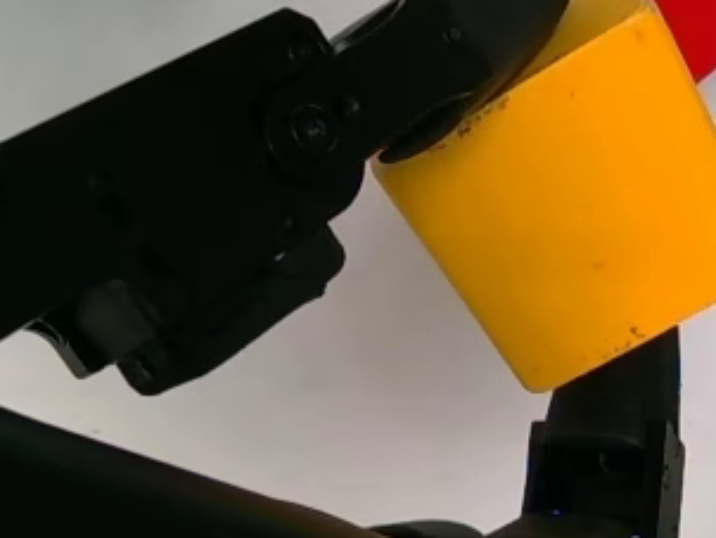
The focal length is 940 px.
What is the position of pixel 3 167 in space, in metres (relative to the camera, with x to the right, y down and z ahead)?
(-0.028, -0.008, 0.078)

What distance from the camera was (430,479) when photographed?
344 mm

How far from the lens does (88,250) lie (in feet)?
0.267

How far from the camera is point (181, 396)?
313mm

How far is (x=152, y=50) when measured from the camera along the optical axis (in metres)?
0.238

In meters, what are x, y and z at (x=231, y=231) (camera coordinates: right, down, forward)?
(-0.012, -0.003, 0.089)

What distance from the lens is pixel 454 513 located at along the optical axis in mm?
357

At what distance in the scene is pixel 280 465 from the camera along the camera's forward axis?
0.337 meters

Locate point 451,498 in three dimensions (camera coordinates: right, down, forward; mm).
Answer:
(36, 88, 352)

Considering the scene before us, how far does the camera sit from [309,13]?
232 mm

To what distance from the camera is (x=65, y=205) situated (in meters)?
0.081

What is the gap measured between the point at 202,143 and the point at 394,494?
11.04 inches

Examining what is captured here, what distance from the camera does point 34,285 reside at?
0.259 ft
